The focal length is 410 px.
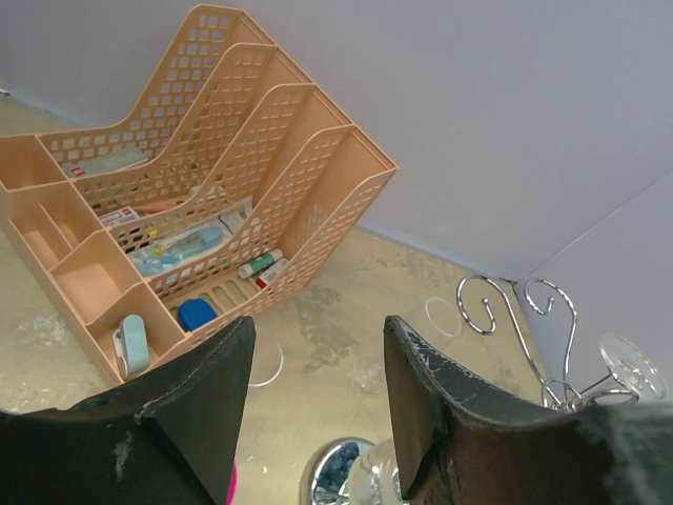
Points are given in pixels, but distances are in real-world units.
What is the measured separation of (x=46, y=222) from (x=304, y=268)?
1.030ft

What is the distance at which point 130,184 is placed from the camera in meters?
0.556

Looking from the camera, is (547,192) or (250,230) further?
(547,192)

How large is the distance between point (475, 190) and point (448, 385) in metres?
0.810

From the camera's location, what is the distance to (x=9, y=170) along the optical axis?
1.581ft

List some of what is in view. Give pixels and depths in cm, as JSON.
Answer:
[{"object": "organiser", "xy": [200, 200], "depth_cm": 56.0}]

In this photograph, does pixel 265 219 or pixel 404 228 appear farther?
pixel 404 228

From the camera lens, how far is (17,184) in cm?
49.2

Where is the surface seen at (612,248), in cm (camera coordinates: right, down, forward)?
(58.6, -1.6, 87.7)

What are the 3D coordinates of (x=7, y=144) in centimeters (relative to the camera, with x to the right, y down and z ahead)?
(-39.1, -13.1, 47.4)

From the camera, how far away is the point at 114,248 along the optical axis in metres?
0.460

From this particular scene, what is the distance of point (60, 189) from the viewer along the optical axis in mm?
475

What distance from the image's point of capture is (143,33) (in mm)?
589

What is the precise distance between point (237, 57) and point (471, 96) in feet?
1.279

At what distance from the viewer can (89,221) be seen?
47.5 cm

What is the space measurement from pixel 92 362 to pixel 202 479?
44.9 cm

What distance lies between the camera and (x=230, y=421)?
4.42 inches

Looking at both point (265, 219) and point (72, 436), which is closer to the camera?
point (72, 436)
